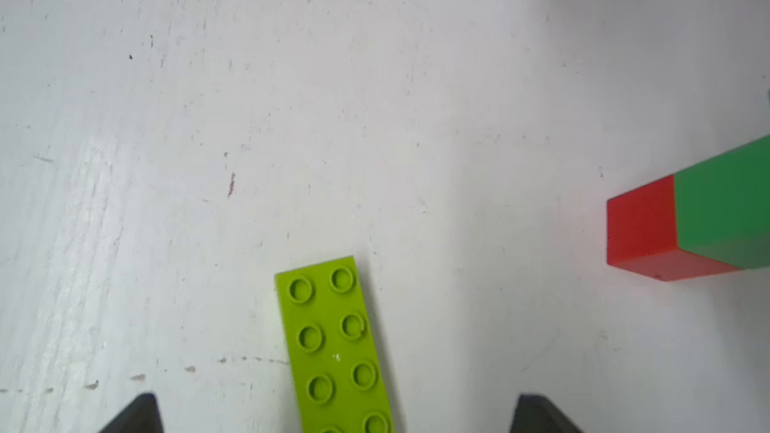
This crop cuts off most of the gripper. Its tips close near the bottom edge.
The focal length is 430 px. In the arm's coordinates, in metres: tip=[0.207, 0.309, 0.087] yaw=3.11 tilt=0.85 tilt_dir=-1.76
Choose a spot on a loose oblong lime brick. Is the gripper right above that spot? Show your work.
Loose oblong lime brick: at (335, 359)
Spot straight below the gripper: (303, 396)
Offset right in the image: about 0.011 m
Offset up in the image: about 0.011 m
Image right, in the arm's axes = (cos(yaw), sin(yaw)) = (cos(3.11), sin(3.11)) = (-1.000, 0.032)
Image up, in the arm's axes = (-sin(yaw), cos(yaw)) = (-0.032, -1.000)
Move = offset right * image right + offset up * image up = 0.011 * (-1.000, 0.032) + 0.011 * (-0.032, -1.000) = (-0.011, -0.011) m
Goal = tip + move = (0.207, 0.309) + (-0.011, -0.011) = (0.196, 0.298) m
Distance to move = sqrt((-0.011)^2 + (-0.011)^2) = 0.016 m
Lined up (within 0.02 m)? 0.016 < 0.02, so yes
